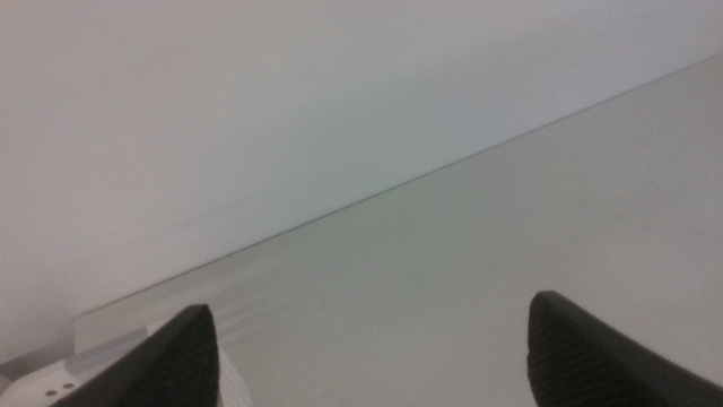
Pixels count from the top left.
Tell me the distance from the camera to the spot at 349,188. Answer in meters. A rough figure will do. 0.65 m
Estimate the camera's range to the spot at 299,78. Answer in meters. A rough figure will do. 0.51 m
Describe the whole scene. A plain, pale grey surface fills much of the view, with a lighter, whitish area beyond its slanting edge. A white object with small dark holes is partly visible at the lower left. Two dark, blurry gripper fingers reach in from the bottom of the photo.
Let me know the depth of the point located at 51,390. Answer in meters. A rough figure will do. 0.44 m
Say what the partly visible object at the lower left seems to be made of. Probably plastic
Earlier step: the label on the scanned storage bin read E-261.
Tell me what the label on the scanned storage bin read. The label on the scanned storage bin read E-261.
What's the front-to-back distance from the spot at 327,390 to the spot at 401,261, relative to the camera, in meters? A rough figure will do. 0.09 m
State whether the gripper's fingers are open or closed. Open
